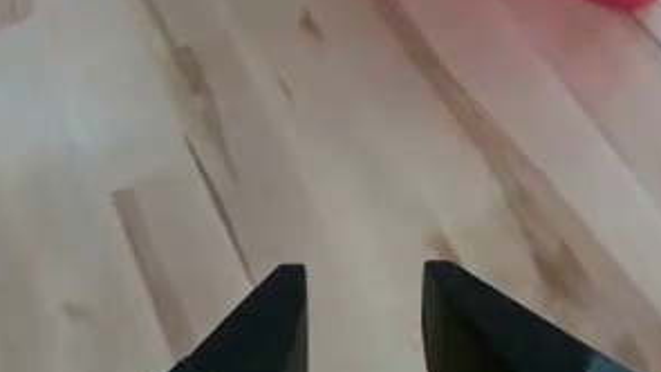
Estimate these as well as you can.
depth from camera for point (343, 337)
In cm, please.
The camera is separated from point (343, 337) by 31.2 cm.
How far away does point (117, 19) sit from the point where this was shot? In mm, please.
The camera is separated from point (117, 19) by 397 mm.
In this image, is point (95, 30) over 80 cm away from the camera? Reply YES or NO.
NO
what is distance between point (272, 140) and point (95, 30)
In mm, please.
distance from point (272, 140) to point (95, 30) is roughly 124 mm
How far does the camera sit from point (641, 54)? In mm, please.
Point (641, 54) has a depth from the camera of 360 mm.
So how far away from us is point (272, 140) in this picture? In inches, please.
Measured from the camera, point (272, 140) is 14.0 in away.
